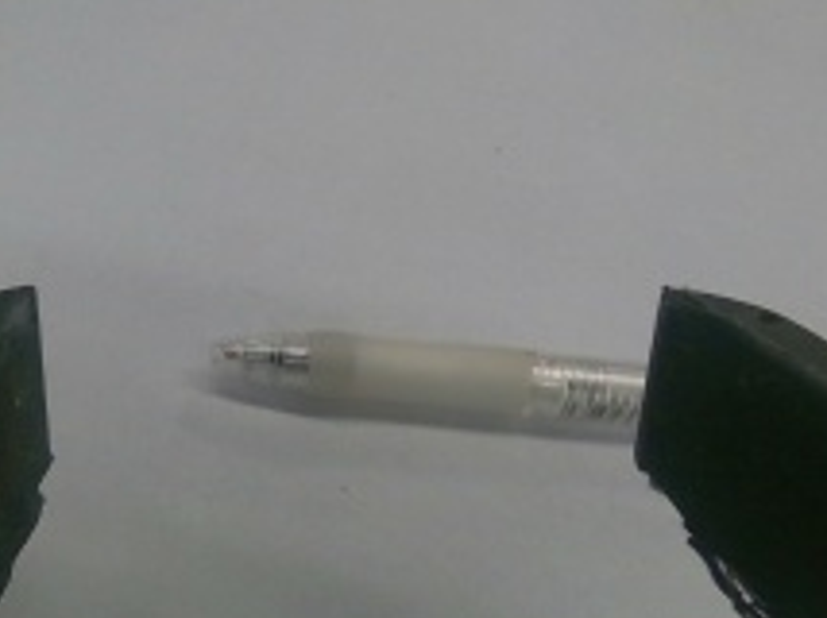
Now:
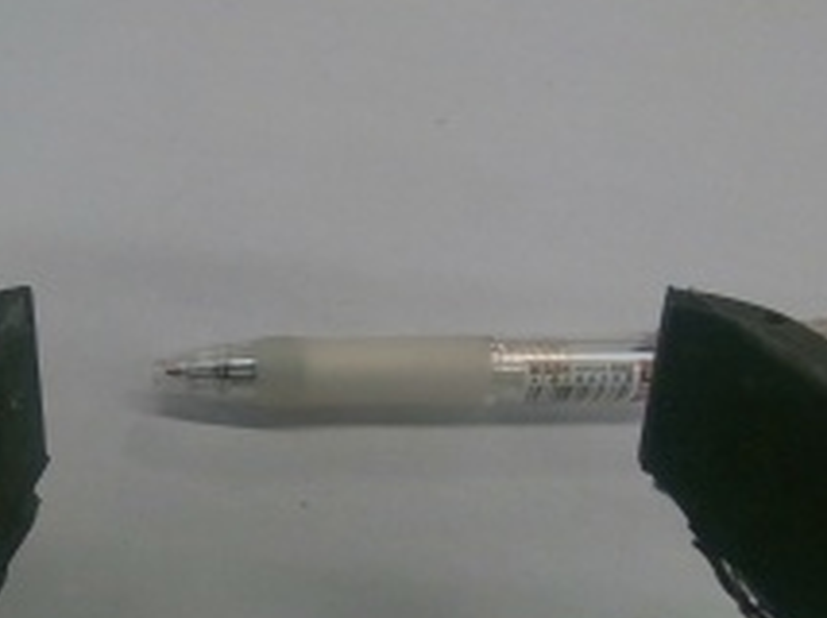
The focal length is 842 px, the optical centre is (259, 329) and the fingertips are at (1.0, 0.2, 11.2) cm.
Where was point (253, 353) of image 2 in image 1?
[307, 343]
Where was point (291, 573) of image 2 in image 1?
[328, 554]
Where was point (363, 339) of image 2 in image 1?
[411, 342]
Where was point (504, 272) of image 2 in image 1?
[547, 295]
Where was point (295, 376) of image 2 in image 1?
[346, 369]
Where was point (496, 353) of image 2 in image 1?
[537, 367]
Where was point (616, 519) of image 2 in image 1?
[639, 532]
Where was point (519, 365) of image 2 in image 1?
[558, 380]
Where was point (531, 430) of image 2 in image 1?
[564, 443]
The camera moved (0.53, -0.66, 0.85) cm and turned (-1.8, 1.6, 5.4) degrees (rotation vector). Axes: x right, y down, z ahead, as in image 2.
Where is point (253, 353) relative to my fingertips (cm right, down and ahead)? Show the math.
Match in image 1: (307, 343)
Lens distortion: small
Without the rotation = (307, 343) rotated by (1.8, -1.6, -5.4) degrees = (283, 313)
Shift in y = 313 − 353 = -40 px
Pixels from centre = 313 − 329 = -16 px
Depth = (focal length × move down − pixels from centre × move ahead) / shift = (842 × (-0.66) − (-16) × 0.85) / (-40) = (-555.72 − (-13.6)) / (-40) = -542.12 / (-40) = 13.6 cm
Right of the camera = (x − centre x) × depth / focal length = (253 − 259) × 13.6 / 842 = -0.1 cm
Down from the camera = (y − centre y) × depth / focal length = (353 − 329) × 13.6 / 842 = 0.4 cm
From the fingertips = (right, down, depth) − fingertips = (-0.1, 0.4, 13.6) − (1.0, 0.2, 11.2) = (-1.1, 0.2, 2.4) cm
Between the fingers? no
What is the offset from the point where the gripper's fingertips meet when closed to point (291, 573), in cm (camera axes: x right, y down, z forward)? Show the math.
Match in image 1: (328, 554)
Lens distortion: small
Without the rotation = (328, 554) rotated by (1.8, -1.6, -5.4) degrees = (323, 519)
Shift in y = 519 − 573 = -54 px
Pixels from centre = 519 − 329 = 190 px
Depth = (focal length × move down − pixels from centre × move ahead) / shift = (842 × (-0.66) − 190 × 0.85) / (-54) = (-555.72 − 161.5) / (-54) = -717.22 / (-54) = 13.3 cm
Right of the camera = (x − centre x) × depth / focal length = (291 − 259) × 13.3 / 842 = 0.5 cm
Down from the camera = (y − centre y) × depth / focal length = (573 − 329) × 13.3 / 842 = 3.9 cm
From the fingertips = (right, down, depth) − fingertips = (0.5, 3.9, 13.3) − (1.0, 0.2, 11.2) = (-0.5, 3.7, 2.1) cm
Between the fingers? no
